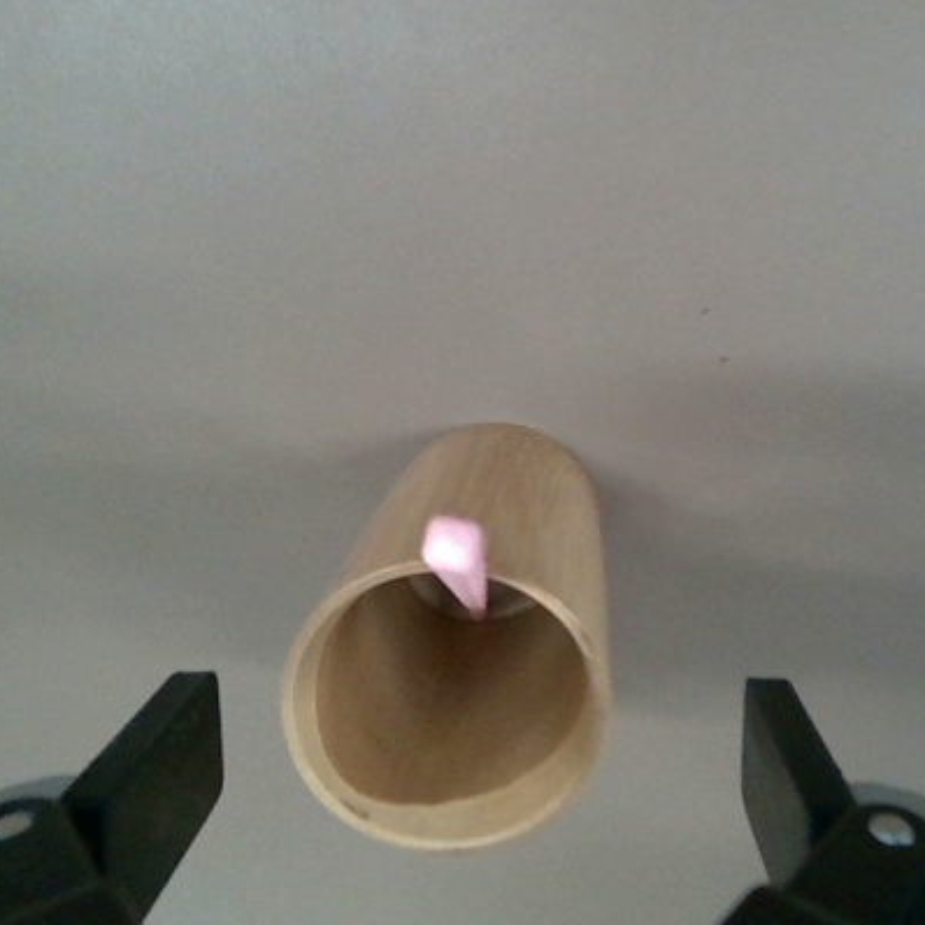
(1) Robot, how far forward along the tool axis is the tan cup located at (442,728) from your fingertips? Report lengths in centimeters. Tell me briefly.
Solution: 9.7 cm.
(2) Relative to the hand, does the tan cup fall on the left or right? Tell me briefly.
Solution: That's left.
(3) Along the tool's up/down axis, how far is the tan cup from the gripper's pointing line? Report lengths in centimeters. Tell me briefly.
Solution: Approximately 5.8 cm down.
